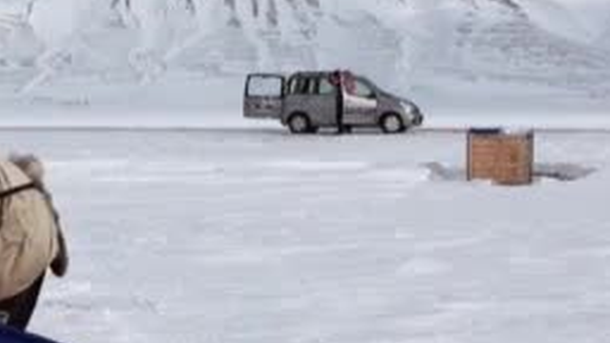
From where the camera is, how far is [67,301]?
8634mm

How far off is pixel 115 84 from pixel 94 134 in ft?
155

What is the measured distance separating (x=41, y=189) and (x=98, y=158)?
62.6ft

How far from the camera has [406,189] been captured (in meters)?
16.8

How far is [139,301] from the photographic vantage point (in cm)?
864

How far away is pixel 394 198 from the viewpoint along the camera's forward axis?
15.6 metres

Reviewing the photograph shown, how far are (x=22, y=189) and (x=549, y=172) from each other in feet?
46.9

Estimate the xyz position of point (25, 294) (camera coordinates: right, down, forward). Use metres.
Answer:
(-0.89, 0.39, 4.47)

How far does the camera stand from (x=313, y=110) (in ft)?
98.9

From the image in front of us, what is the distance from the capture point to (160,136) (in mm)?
31143

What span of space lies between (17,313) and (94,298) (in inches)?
168

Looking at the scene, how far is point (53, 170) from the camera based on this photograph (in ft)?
66.8

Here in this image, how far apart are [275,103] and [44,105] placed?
124 ft

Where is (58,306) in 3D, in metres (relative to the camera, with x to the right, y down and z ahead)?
(-1.47, 0.81, 8.44)

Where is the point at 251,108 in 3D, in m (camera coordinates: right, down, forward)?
(-1.26, -1.48, 33.46)

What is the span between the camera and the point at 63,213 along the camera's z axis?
14.2 metres

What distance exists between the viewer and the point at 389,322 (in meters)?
7.94
